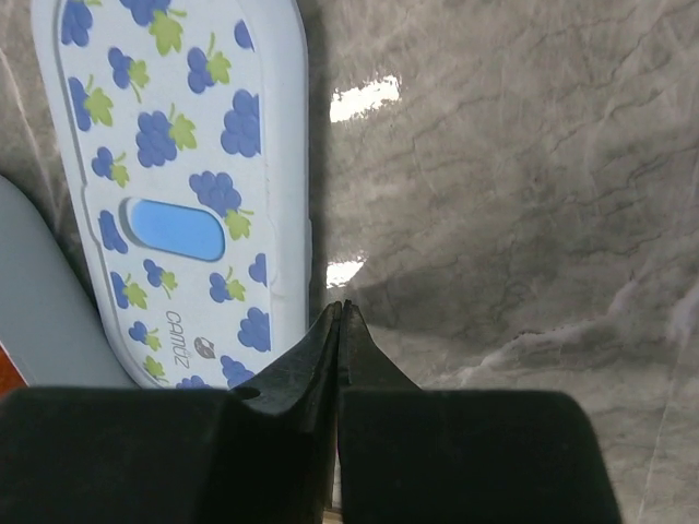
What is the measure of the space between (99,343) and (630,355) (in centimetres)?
21.3

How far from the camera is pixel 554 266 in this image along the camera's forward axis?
0.123 meters

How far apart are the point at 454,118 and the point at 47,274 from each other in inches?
7.01

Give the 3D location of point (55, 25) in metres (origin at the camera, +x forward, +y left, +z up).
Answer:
(0.140, 0.099, 0.077)

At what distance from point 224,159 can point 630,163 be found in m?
0.115

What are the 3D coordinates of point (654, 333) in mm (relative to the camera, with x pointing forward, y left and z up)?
(120, -84, -21)

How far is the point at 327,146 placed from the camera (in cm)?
13.3

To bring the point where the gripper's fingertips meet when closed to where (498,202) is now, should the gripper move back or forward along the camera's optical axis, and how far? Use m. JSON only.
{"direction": "back", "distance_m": 0.028}

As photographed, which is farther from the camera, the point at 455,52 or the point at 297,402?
the point at 455,52

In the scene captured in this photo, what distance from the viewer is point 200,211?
148 millimetres

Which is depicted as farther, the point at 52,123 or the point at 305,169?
the point at 52,123

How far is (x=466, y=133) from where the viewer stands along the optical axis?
4.61 inches

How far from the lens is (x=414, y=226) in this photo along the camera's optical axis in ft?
0.436

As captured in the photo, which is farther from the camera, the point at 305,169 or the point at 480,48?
the point at 305,169

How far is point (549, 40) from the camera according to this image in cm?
10.2

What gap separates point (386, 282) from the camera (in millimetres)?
144

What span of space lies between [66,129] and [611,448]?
21.8 cm

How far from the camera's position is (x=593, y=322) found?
125 millimetres

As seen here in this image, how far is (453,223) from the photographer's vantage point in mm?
128

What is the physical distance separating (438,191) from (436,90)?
2.8cm

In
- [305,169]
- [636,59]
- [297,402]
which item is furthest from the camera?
[305,169]

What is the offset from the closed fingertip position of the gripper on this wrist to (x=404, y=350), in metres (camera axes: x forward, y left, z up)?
(0.003, -0.022, -0.014)

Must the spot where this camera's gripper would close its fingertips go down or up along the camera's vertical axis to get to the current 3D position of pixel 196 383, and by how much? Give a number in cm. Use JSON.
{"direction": "down", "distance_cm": 3.6}

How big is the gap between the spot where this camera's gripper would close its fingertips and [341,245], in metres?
0.024

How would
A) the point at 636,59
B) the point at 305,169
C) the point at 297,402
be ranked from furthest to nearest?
1. the point at 305,169
2. the point at 636,59
3. the point at 297,402

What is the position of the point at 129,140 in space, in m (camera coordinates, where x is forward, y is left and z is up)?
(0.148, 0.079, 0.041)

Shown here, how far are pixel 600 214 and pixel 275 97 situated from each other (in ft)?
0.310
